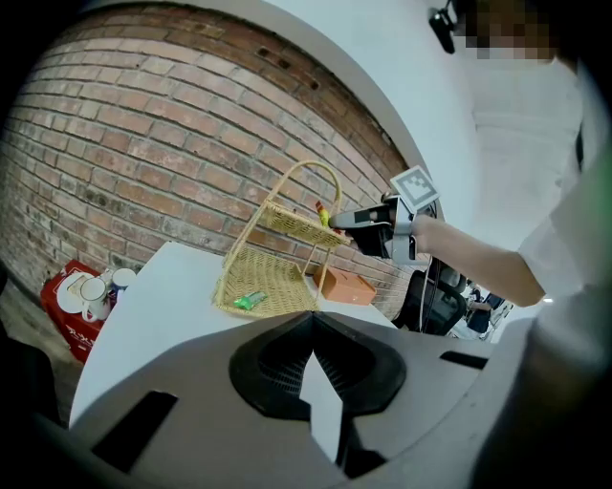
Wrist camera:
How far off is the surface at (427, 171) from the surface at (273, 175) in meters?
0.671m
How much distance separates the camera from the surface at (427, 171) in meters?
0.509m
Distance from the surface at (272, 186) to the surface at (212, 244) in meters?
0.248m
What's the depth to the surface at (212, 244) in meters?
0.387m
